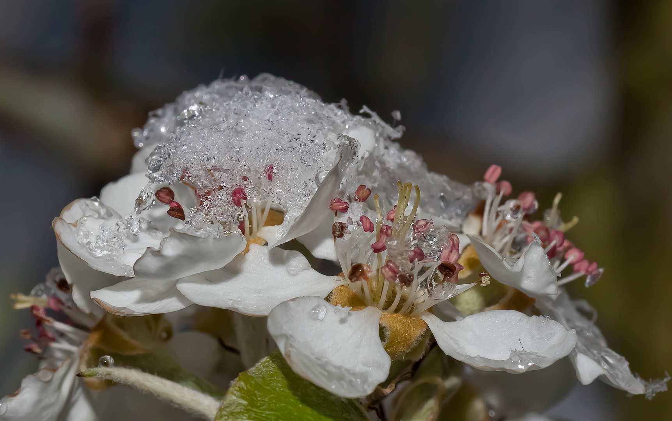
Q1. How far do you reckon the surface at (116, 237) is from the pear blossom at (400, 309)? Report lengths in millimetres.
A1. 28 millimetres

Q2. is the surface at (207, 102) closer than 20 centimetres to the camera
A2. yes

